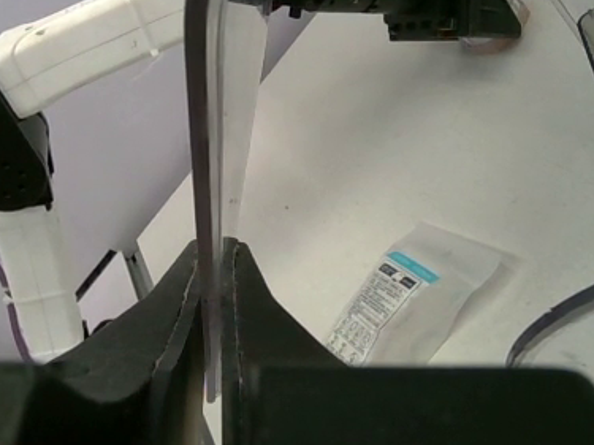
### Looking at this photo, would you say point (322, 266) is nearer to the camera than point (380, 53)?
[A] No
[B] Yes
B

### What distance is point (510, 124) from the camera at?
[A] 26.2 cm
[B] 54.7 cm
B

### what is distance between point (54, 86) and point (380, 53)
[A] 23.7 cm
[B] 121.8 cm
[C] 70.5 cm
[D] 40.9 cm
D

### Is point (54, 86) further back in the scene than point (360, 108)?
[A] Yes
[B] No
B

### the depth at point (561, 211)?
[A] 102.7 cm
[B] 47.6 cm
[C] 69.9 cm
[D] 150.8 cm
B

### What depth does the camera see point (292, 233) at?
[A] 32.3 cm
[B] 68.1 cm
B

